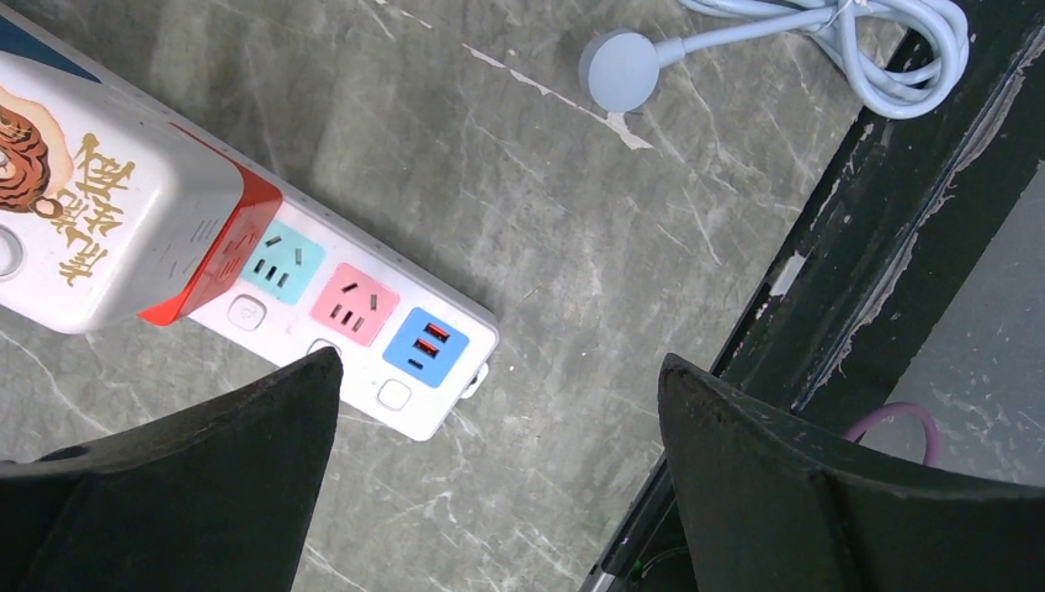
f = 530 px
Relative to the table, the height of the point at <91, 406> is 0 inches.
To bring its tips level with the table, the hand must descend 6 inches.
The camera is 12 inches above the table.
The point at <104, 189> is 6 inches above the table.
